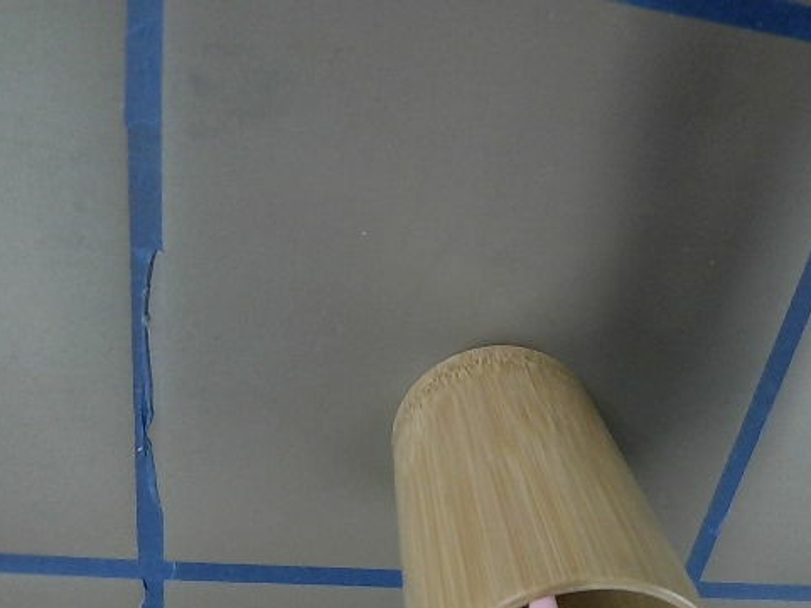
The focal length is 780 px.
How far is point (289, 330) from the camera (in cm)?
27.7
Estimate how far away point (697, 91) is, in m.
0.26
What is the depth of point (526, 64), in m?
0.24
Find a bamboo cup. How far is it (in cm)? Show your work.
Location: (521, 506)
Edge pixels: (404, 582), (677, 557)
Apparent size = √((677 - 404)² + (582 - 557)²) = 274 px
Actual size ≈ 7.6 cm
Depth = focal length · actual size / apparent size = 780 · 7.6 / 274 = 21.6 cm
